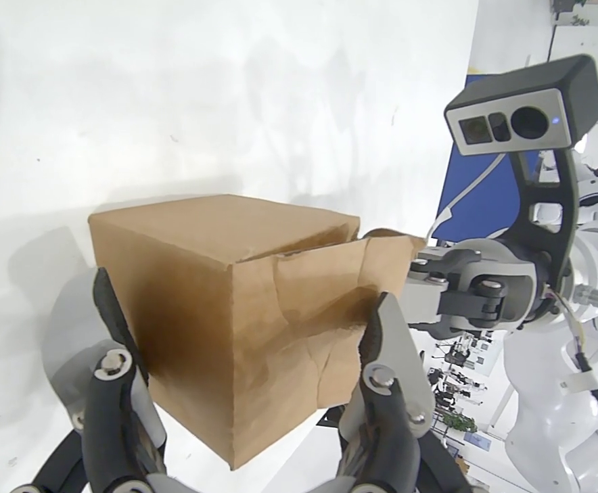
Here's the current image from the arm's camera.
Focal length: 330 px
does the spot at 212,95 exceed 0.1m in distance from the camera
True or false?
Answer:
true
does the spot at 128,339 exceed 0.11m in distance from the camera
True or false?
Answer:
false
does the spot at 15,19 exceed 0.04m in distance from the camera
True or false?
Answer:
true
